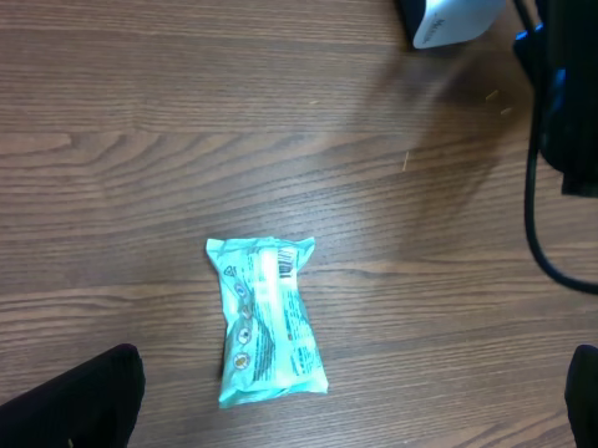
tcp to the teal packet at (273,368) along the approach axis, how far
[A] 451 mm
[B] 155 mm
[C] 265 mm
B
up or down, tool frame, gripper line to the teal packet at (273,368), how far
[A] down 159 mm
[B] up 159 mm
A
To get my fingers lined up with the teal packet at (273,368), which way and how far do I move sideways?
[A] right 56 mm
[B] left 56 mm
B
